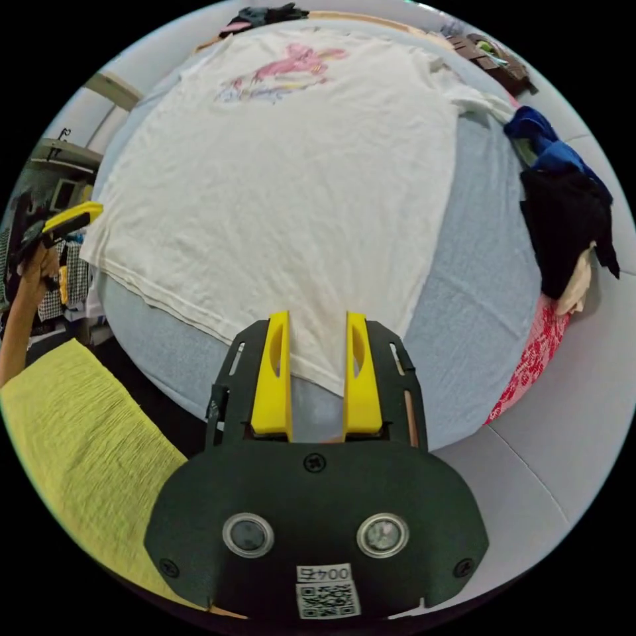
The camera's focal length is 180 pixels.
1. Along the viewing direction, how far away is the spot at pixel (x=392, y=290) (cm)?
Around 34.6 centimeters.
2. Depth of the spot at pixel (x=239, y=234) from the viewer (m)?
Looks like 0.330 meters.
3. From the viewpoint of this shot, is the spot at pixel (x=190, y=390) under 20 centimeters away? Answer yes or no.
No.
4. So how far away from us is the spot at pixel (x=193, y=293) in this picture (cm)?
Close to 35.7 centimeters.
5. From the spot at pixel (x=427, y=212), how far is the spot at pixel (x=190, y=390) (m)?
roughly 0.713 meters
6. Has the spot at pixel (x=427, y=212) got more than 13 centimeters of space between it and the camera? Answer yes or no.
Yes.
